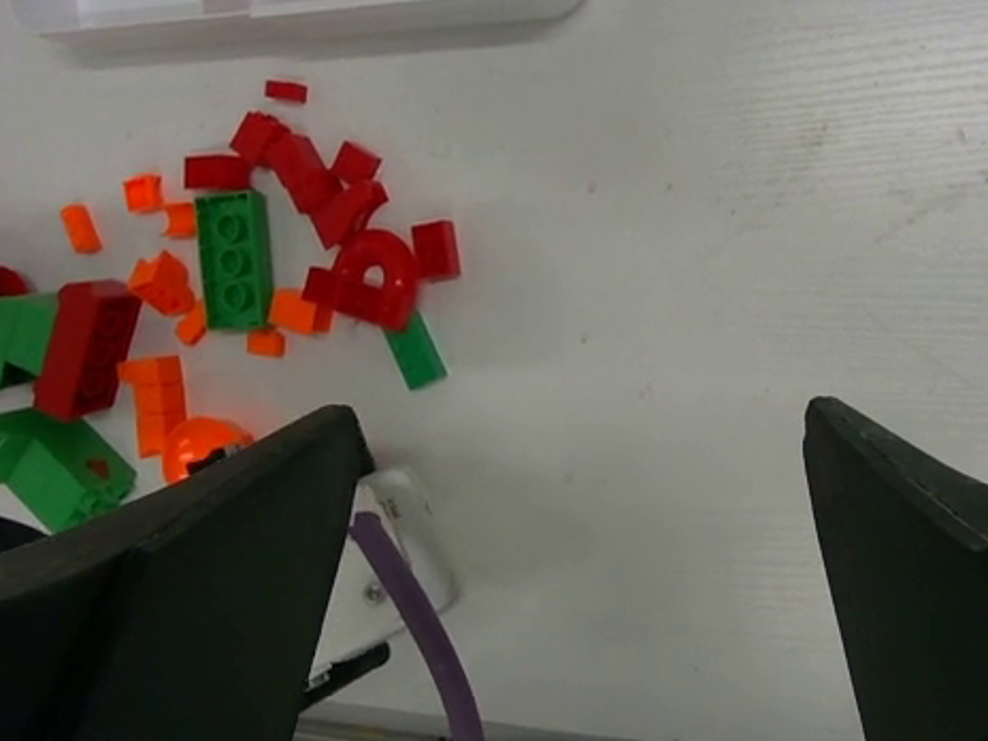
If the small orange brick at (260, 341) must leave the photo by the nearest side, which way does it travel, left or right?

left

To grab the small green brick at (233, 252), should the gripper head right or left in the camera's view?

left

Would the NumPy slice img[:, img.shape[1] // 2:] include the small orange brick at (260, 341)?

no

